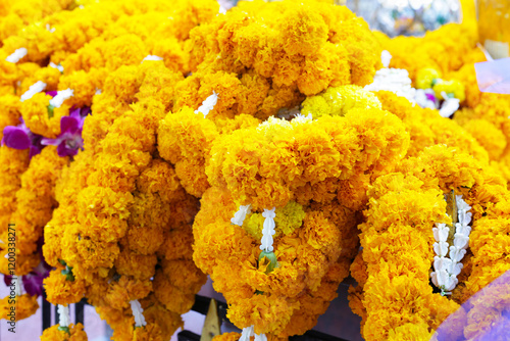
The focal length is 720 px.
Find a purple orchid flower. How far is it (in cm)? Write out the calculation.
Pixel: (69, 133)
Opposite edges: (58, 155), (85, 107)
Size in pixels = √((85 − 58)² + (155 − 107)²) = 55 px
Actual size ≈ 6.5 cm
Distance from the camera = focal length × actual size / size in pixels = 720 × 6.5 / 55 = 85.1 cm
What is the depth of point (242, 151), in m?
0.61
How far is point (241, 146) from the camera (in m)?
0.61
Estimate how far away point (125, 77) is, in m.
0.78
